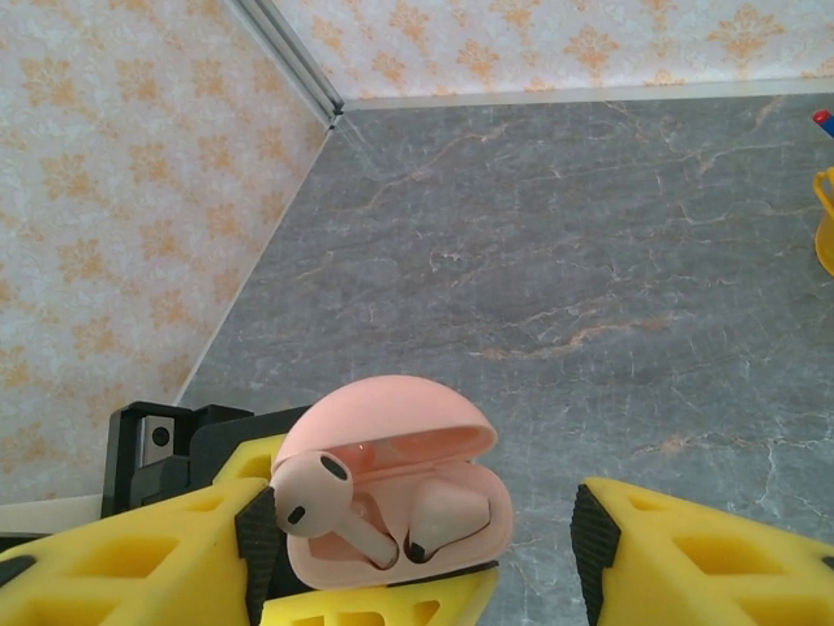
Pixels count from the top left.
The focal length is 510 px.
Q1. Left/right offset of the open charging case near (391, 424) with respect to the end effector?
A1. Left 7 mm.

